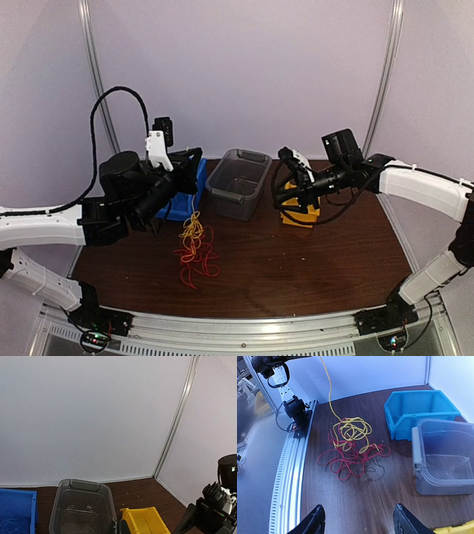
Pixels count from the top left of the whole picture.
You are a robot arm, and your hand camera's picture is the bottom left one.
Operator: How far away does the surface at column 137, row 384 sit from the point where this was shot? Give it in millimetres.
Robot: 635 millimetres
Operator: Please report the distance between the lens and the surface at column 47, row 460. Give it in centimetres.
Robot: 57.7 centimetres
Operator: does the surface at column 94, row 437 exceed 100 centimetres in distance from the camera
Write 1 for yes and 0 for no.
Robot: 0
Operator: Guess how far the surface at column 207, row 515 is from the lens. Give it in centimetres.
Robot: 22.5 centimetres
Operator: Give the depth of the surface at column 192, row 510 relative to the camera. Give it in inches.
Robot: 9.8 inches
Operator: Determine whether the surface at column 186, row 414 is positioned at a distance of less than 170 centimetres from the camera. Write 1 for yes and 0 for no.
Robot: 1
